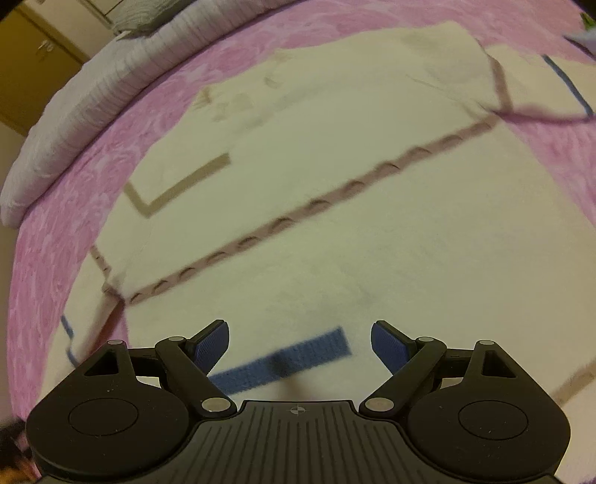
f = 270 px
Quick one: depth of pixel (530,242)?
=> The camera is 15.7 centimetres from pixel (530,242).
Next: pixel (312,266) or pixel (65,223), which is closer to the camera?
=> I'd say pixel (312,266).
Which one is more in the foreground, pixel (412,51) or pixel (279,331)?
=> Pixel (279,331).
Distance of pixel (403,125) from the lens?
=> Approximately 23.6 centimetres.
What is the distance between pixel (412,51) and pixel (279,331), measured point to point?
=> It's about 37.2 centimetres.
